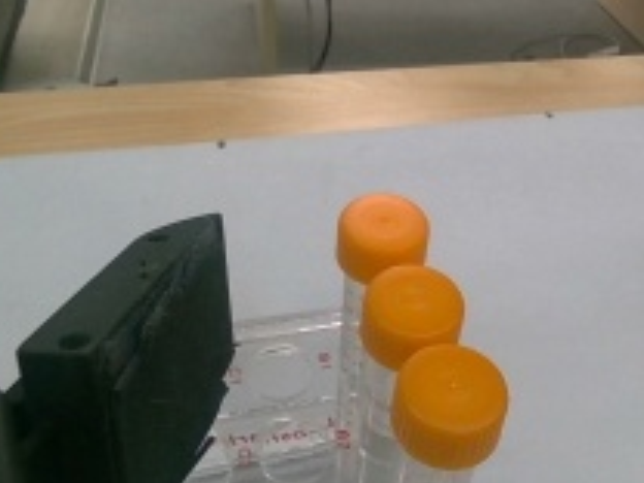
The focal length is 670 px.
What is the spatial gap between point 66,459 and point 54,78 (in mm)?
1856

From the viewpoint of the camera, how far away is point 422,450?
0.117 meters

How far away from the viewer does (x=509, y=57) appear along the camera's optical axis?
1.884m

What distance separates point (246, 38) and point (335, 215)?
1.707 metres

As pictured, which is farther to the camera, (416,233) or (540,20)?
(540,20)

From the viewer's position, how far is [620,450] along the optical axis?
0.240m

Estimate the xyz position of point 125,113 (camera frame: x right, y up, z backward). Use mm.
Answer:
(-120, 80, -437)

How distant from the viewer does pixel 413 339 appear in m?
0.129

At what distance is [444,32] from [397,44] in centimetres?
17.3

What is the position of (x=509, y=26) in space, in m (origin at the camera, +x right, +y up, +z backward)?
(0.587, 0.674, -2.046)

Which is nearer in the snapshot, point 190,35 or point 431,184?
point 431,184

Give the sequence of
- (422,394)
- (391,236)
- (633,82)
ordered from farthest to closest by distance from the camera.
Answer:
(633,82) > (391,236) > (422,394)

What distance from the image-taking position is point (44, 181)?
13.92 inches

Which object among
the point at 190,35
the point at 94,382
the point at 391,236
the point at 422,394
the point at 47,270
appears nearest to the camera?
the point at 94,382

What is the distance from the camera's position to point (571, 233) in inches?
12.88

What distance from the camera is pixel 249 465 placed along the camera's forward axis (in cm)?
16.3

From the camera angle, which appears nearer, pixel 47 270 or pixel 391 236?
pixel 391 236

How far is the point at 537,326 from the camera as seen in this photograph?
0.932 ft

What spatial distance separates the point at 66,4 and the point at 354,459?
2.173 m

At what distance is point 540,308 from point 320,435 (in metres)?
0.158

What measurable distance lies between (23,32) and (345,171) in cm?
183.4

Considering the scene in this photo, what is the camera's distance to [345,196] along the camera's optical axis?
34.7 cm

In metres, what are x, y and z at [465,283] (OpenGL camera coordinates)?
(0.066, -0.019, -0.303)
